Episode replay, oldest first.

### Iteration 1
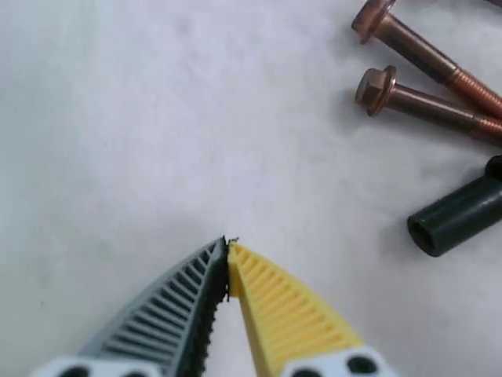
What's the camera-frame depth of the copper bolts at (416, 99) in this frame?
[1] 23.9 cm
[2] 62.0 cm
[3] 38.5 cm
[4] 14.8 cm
[4]
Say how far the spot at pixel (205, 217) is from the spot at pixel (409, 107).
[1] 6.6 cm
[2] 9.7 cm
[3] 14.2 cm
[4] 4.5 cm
[2]
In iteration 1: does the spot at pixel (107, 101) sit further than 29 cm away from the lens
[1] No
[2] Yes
[1]

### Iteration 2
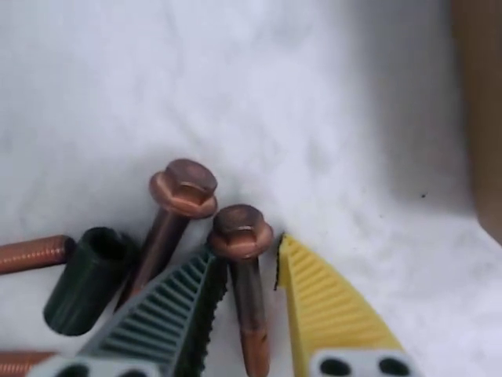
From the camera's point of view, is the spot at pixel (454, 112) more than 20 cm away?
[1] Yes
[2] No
[2]
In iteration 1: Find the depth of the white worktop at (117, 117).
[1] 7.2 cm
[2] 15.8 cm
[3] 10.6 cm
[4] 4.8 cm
[2]
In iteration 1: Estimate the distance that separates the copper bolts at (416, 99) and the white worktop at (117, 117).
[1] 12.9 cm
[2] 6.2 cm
[1]
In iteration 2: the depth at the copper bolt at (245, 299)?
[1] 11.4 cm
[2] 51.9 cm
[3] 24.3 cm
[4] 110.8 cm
[1]
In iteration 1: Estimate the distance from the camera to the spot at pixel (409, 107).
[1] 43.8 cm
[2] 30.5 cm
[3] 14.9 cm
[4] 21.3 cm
[3]
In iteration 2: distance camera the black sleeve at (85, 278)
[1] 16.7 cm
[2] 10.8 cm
[2]
